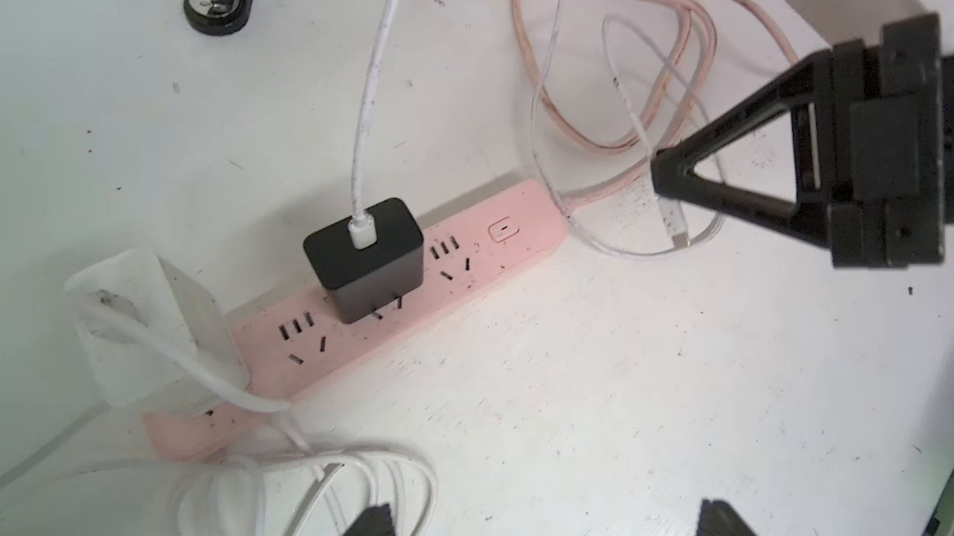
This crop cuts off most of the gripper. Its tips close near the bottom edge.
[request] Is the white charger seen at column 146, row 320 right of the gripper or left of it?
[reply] left
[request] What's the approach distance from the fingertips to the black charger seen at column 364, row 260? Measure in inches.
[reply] approx. 5.1 in
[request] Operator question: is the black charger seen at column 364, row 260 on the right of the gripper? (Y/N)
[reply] N
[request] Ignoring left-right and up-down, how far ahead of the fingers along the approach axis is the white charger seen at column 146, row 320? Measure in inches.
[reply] approx. 3.6 in
